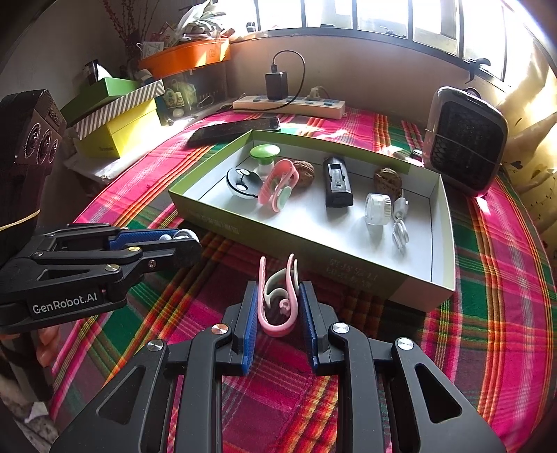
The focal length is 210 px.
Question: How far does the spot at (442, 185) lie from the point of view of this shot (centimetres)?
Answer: Looks like 16.5 centimetres.

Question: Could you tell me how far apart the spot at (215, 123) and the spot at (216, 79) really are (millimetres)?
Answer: I'd say 260 millimetres.

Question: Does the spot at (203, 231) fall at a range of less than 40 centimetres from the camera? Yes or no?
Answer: yes

